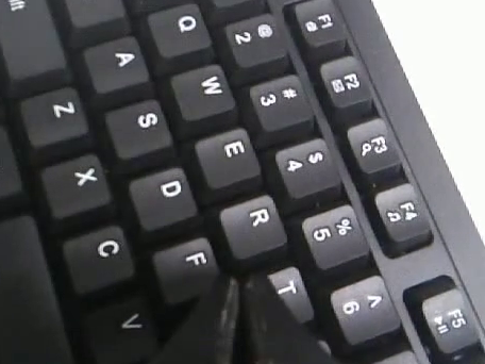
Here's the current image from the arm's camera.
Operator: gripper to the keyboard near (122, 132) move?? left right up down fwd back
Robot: Left by 0.029m; up by 0.042m; forward by 0.031m
